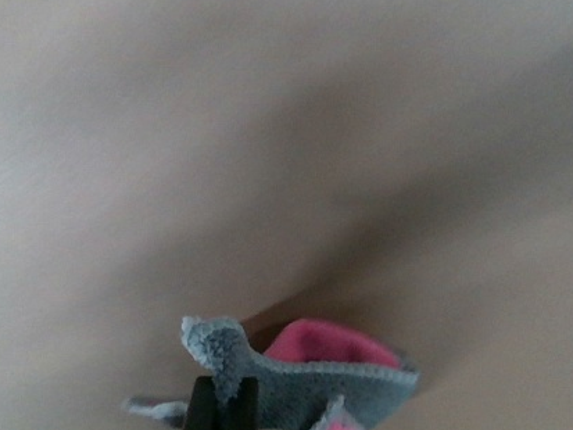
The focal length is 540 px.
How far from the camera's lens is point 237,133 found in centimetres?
18.9

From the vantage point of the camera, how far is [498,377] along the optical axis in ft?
0.724

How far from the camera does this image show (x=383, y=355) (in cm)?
19.3

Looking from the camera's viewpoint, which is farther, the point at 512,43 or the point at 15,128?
the point at 15,128

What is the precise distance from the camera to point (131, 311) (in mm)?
225

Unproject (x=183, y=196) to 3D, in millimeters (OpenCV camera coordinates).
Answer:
(-39, -7, 201)

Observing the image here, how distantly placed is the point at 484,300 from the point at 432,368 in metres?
0.037

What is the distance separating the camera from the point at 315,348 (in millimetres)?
194

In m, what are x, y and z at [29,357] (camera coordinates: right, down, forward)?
(-0.118, 0.065, 0.241)

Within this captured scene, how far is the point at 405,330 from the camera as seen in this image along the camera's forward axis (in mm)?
216

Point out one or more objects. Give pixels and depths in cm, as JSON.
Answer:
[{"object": "cloth", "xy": [350, 380], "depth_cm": 17.1}]

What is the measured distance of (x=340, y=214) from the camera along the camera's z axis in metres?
0.198

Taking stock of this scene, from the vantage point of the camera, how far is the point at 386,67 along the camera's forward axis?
17.5 centimetres

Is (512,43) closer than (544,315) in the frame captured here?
Yes

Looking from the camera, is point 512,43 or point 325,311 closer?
point 512,43

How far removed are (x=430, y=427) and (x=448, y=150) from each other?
0.409 feet

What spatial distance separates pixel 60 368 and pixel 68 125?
117mm

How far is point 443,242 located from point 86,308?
0.488 feet
